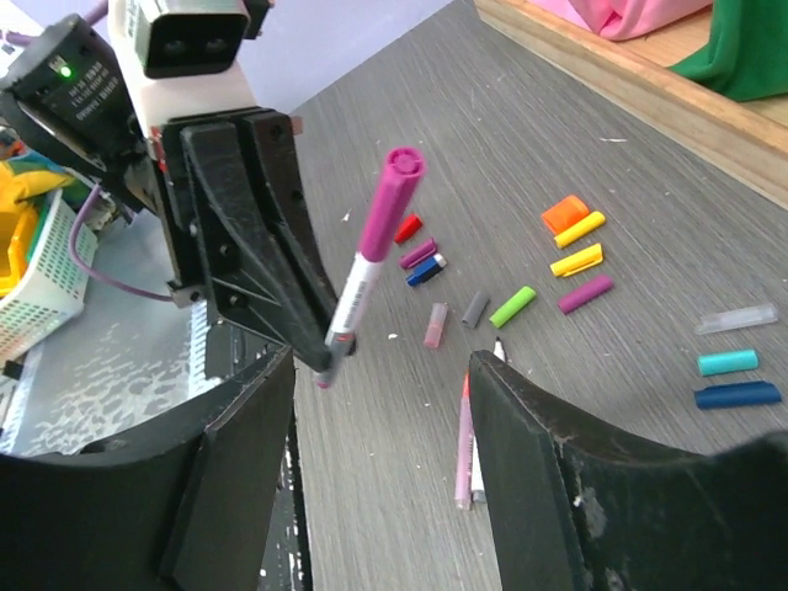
**Question:** Left or right of the claw is the blue pen cap seen at <729, 362>?
**Answer:** Right.

**Question:** gap between jaw tips and the magenta cap seen at <403, 171>, in mm?
**Answer:** 57 millimetres.

**Question:** What's the remaining forward stroke to the blue pen cap seen at <729, 362>, in mm?
**Answer:** 78 millimetres.

